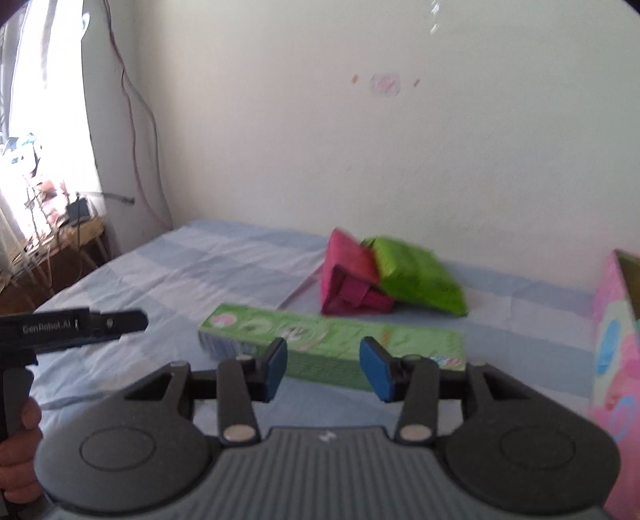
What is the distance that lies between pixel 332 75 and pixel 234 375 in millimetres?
366

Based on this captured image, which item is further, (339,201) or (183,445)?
(339,201)

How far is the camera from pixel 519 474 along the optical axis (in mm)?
38

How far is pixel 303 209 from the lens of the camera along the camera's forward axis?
439 mm

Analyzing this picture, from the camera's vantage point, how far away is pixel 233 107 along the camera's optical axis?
0.40 m

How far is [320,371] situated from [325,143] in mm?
301

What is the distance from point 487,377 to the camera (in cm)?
7.8

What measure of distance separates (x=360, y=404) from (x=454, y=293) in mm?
135

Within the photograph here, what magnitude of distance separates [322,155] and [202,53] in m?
0.31

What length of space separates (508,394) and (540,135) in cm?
30.7

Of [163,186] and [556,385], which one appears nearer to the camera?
[556,385]

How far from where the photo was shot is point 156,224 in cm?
61.9

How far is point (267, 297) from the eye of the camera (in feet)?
0.96

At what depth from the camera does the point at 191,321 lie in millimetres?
262

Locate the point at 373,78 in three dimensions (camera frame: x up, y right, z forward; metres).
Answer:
(0.238, 0.053, 0.292)

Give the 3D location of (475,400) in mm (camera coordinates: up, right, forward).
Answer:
(-31, 38, 65)

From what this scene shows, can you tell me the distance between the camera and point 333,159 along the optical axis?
1.227ft

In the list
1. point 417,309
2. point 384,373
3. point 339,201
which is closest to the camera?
point 384,373

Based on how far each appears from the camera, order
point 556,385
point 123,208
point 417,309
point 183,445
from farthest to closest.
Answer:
point 123,208 > point 417,309 > point 556,385 > point 183,445

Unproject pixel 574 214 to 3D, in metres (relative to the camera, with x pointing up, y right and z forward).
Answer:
(0.074, 0.282, 0.248)

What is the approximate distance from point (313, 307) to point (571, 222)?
308mm

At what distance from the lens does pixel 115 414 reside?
5.3cm

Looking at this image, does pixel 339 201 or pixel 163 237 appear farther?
pixel 163 237
